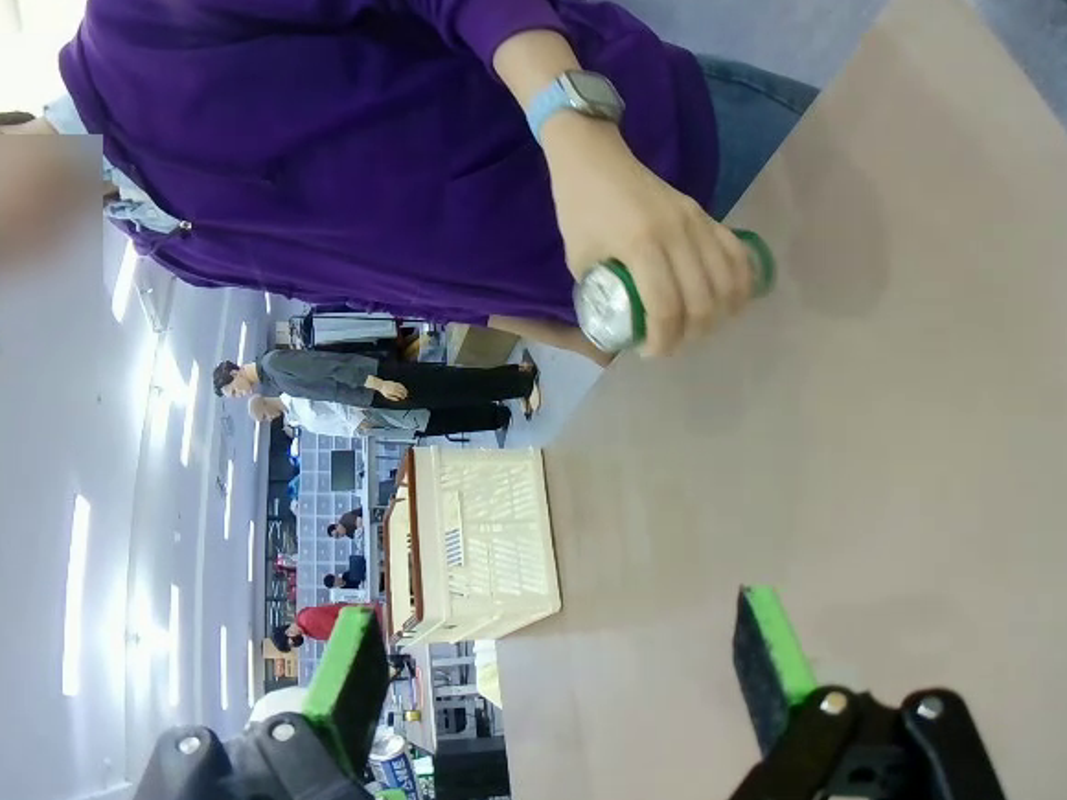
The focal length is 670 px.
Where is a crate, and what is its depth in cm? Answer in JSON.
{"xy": [481, 537], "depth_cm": 87.2}
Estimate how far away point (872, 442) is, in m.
0.388
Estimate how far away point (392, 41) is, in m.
0.505
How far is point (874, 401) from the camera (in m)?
0.386
